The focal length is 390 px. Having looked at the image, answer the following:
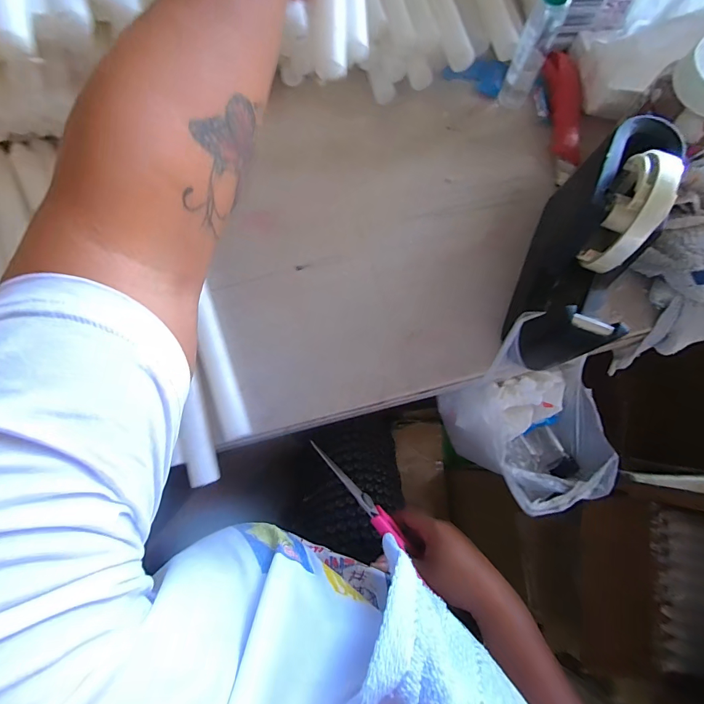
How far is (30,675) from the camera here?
4.49 inches

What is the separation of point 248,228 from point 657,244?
0.379 metres

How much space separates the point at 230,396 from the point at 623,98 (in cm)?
46.2

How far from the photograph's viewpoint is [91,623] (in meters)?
0.132

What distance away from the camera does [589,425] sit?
39.1cm

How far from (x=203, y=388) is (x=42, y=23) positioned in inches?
11.51

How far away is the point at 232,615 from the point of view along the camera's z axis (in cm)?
20.8

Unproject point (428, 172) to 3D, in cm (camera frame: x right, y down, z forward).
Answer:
(7.9, -18.7, 40.1)

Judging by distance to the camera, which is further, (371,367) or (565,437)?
(565,437)

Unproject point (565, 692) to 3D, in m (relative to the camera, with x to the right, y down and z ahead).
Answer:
(0.187, 0.298, 0.337)

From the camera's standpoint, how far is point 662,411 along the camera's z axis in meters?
0.861

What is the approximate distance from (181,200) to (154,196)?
0.044ft

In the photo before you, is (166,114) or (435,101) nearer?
(166,114)

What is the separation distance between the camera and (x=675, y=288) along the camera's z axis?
339 mm

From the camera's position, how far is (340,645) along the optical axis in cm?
20.3

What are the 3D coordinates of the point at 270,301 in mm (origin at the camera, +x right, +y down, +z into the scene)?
(-80, -50, 378)

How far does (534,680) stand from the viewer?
337 mm

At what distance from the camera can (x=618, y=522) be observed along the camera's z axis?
657mm

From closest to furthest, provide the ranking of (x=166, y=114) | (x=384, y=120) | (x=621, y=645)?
(x=166, y=114) < (x=384, y=120) < (x=621, y=645)

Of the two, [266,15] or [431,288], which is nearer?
[266,15]

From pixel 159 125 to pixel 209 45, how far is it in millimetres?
57

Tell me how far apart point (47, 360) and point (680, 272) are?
1.485 ft

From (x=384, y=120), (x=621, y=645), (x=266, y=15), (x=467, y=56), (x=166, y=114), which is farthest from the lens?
(x=621, y=645)
